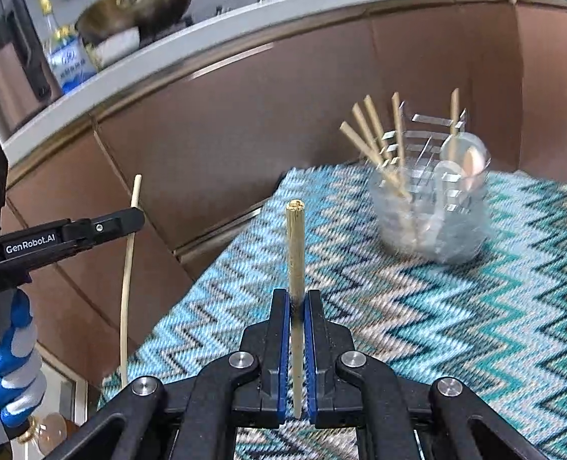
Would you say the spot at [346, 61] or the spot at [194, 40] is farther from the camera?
the spot at [346, 61]
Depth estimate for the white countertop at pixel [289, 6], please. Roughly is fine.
45cm
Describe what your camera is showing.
A black gripper holds a thin wooden stick upright above a zigzag-patterned cloth in a kitchen, with a clear container of more sticks further back and another black robot arm at the left.
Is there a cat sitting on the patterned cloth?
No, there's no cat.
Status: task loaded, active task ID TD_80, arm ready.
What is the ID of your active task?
The active task ID is TD_80.
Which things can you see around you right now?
I can see wooden sticks, a clear container with a wire rack, a zigzag-patterned cloth, cabinets, a counter with a metal pan on it, and black gripper parts.
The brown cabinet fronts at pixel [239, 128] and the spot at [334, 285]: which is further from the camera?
the brown cabinet fronts at pixel [239, 128]
